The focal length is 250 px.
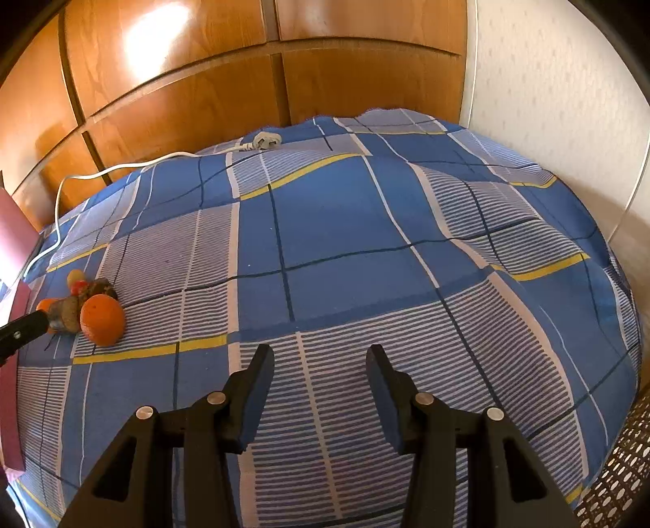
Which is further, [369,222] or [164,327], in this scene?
[369,222]

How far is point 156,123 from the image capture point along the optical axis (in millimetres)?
299

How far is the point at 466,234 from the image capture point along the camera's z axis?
0.180 m

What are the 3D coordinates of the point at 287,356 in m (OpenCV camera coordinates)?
(-0.017, 0.039, 0.129)

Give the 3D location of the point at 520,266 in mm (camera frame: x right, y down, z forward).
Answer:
(163, -14, 154)

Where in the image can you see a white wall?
(561,102)

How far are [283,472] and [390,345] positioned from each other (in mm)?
86

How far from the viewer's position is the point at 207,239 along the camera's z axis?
0.198m

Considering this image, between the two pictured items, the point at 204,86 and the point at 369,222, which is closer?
the point at 369,222

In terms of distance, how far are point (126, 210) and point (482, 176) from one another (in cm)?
47.3

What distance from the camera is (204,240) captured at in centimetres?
19.8

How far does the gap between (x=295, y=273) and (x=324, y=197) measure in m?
0.085

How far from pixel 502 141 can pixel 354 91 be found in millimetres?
300

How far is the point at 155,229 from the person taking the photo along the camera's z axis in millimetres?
217

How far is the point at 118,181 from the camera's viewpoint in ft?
1.039

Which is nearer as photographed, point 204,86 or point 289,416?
point 289,416

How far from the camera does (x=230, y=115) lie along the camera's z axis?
33.7 centimetres

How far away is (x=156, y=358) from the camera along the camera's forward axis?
0.131 meters
